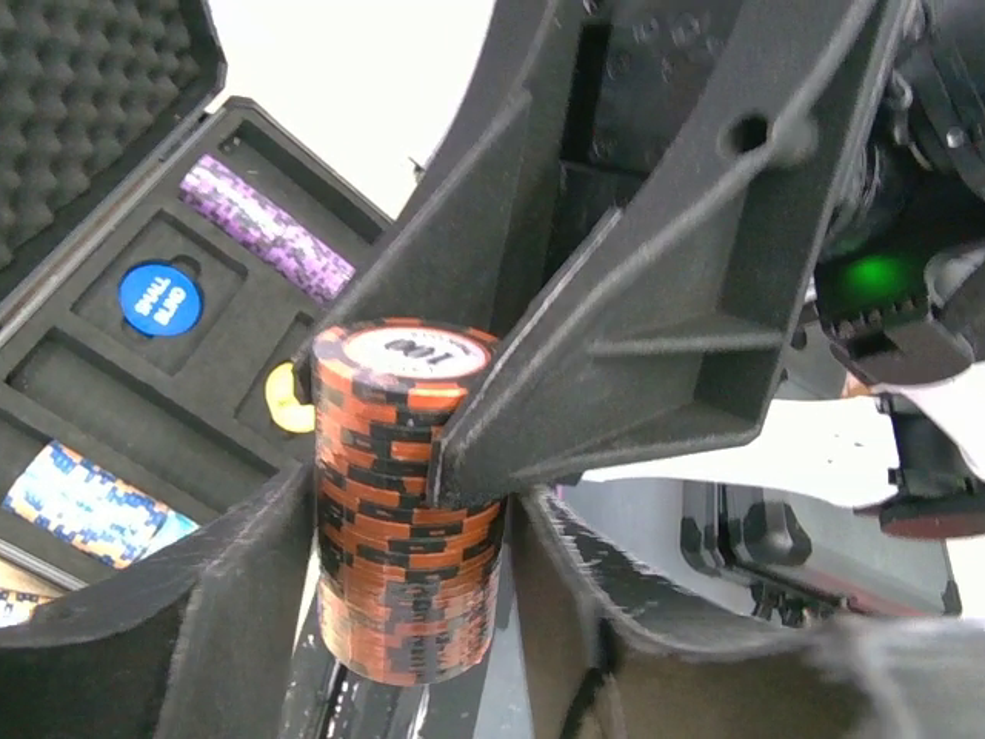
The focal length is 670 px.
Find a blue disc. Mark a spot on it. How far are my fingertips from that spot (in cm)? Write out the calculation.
Where the fingertips would meet: at (411, 482), depth ≈ 14.8 cm
Blue disc: at (160, 299), depth ≈ 41.4 cm
Ahead = object depth − fingertip depth = 41.4 − 14.8 = 26.6 cm
Right of the fingertips ≈ -17.0 cm
Down from the fingertips ≈ -7.0 cm
Straight-line distance = √(ahead² + right² + down²) = √(26.6² + (-17.0)² + (-7.0)²) = 32.3 cm
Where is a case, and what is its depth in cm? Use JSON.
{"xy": [2, 130], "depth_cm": 34.1}
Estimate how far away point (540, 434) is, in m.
0.119
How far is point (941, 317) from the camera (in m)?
0.222
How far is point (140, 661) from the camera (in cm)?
7.6
